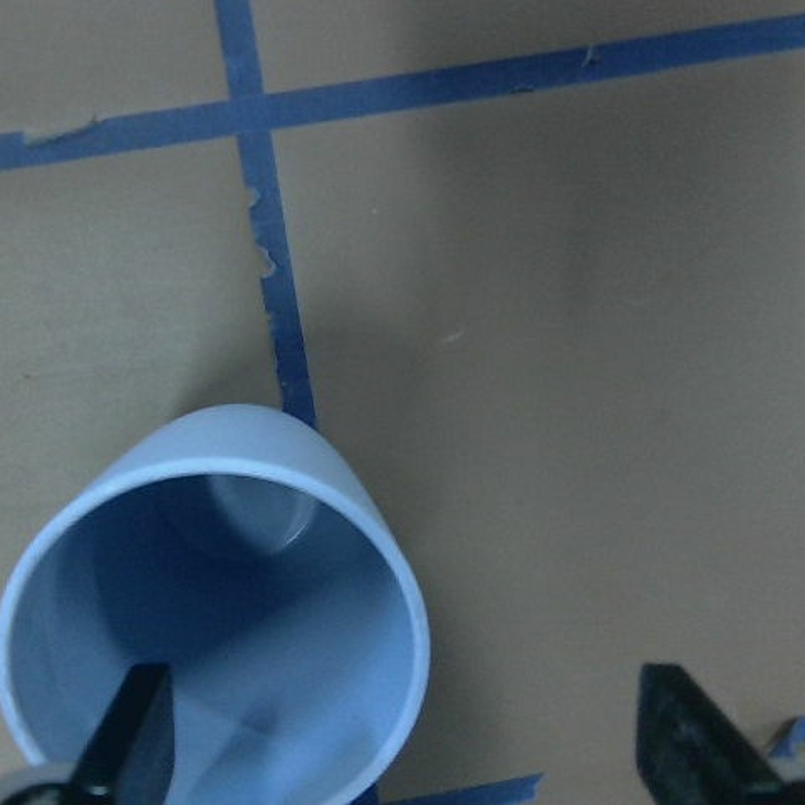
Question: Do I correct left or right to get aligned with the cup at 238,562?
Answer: Looks like left.

